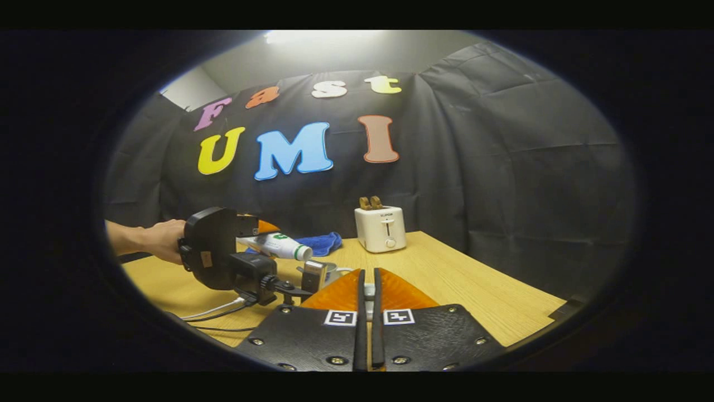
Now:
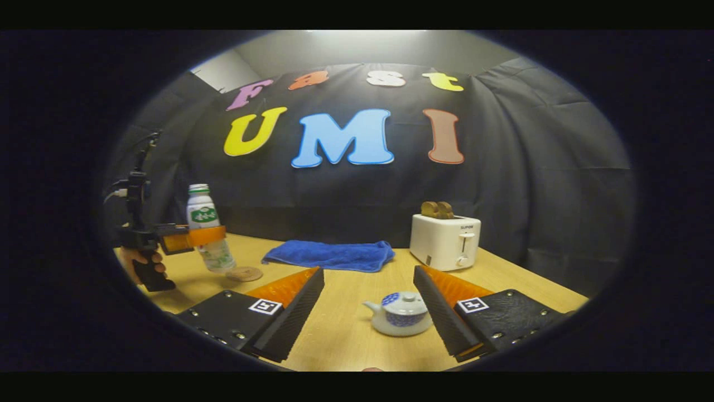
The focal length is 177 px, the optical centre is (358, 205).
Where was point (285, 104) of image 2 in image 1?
[243, 124]
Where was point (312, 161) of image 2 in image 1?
[270, 173]
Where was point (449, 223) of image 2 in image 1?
[374, 213]
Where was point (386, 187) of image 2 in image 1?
[331, 188]
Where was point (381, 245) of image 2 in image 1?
[331, 236]
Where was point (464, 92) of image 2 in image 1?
[402, 93]
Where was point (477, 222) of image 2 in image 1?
[398, 210]
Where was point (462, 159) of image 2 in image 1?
[397, 157]
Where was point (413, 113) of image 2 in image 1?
[350, 121]
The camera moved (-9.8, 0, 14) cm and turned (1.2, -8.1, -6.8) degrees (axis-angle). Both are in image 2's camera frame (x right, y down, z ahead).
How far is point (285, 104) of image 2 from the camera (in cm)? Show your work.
In image 1: (243, 124)
Lens distortion: too large to triangulate
Depth by eye: about 68.0 cm
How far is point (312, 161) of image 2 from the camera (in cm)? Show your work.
In image 1: (270, 173)
Lens distortion: too large to triangulate
Depth by eye: about 63.2 cm
